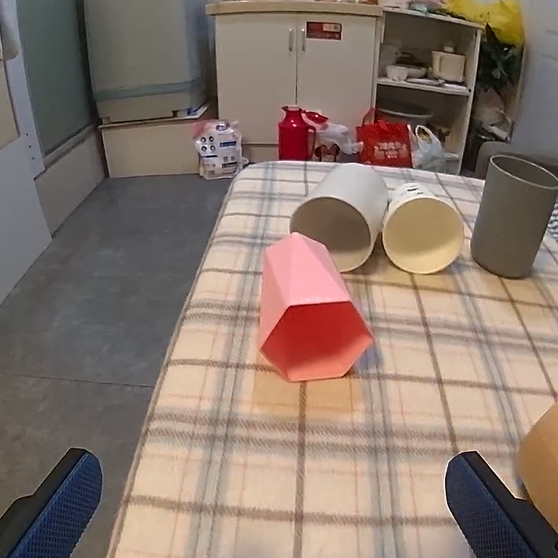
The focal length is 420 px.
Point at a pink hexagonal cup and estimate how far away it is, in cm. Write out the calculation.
Pixel: (312, 333)
Opposite edges: (257, 336), (346, 289)
Apparent size = sqrt((346 - 257)^2 + (336 - 289)^2) = 101 px
Real size ≈ 5.9 cm
Distance from the camera = focal length * real size / apparent size = 420 * 5.9 / 101 = 24.5 cm
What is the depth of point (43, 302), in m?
1.156
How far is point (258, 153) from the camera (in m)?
1.842
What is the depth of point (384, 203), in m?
0.356
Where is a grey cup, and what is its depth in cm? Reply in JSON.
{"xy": [520, 189], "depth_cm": 29.4}
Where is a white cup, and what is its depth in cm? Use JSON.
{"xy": [422, 229], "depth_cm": 34.1}
